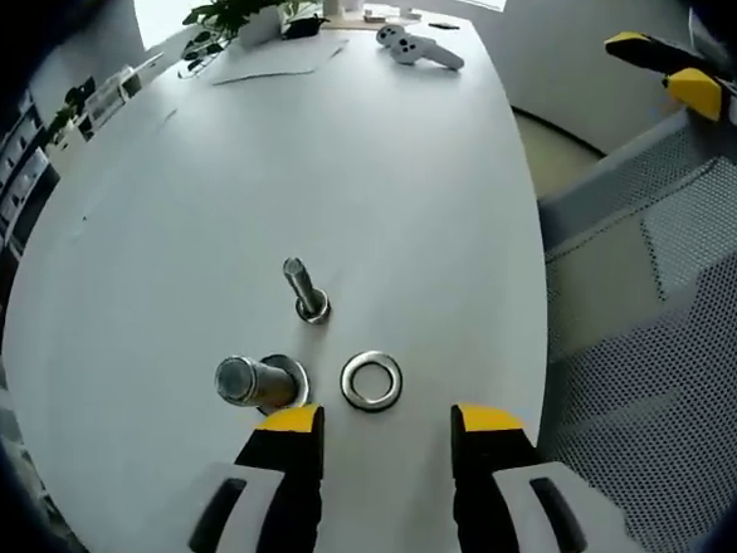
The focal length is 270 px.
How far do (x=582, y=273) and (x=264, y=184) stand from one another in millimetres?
291

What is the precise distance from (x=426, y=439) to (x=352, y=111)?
0.327m

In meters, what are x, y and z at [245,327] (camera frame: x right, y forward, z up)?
(-0.081, 0.161, -0.033)

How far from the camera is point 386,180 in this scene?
0.714 feet

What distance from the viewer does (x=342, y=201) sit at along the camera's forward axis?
0.675ft

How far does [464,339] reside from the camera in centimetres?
15.9

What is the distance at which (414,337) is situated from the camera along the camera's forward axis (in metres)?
0.160

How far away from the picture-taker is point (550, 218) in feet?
0.691

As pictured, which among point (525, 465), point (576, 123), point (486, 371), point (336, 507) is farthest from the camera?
point (576, 123)

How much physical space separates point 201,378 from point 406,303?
5.85 inches

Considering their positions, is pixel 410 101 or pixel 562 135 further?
pixel 562 135

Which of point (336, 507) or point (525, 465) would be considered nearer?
point (525, 465)

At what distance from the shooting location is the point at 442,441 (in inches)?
5.16

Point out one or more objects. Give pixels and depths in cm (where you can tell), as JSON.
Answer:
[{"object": "mesh chair", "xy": [644, 312]}, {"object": "thick threaded stud", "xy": [252, 382], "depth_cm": 8.4}, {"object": "loose steel washer", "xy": [372, 380], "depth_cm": 14.8}, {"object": "thin stud", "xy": [301, 289], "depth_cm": 12.2}, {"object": "white table", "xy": [380, 174], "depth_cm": 22.1}]

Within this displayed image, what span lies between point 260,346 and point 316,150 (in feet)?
0.611

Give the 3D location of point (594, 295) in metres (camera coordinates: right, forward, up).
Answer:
(0.185, 0.160, -0.013)

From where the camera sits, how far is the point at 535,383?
0.473ft

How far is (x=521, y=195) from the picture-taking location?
0.218 metres
